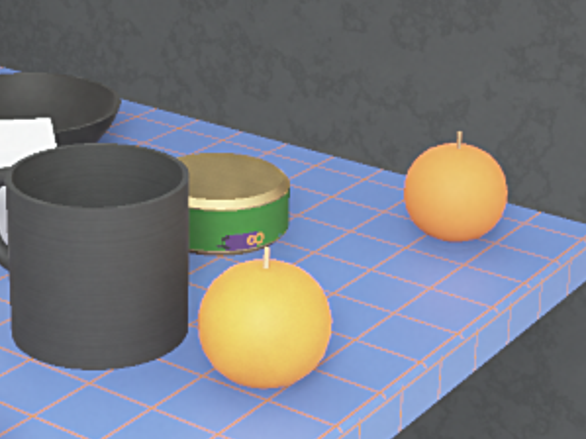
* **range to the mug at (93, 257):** 0.73m
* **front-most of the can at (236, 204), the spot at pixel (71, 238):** the spot at pixel (71, 238)
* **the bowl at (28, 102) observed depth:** 1.06m
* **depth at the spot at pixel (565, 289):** 0.90m
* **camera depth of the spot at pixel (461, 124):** 1.26m
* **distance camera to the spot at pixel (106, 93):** 1.03m
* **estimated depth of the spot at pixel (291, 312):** 0.71m
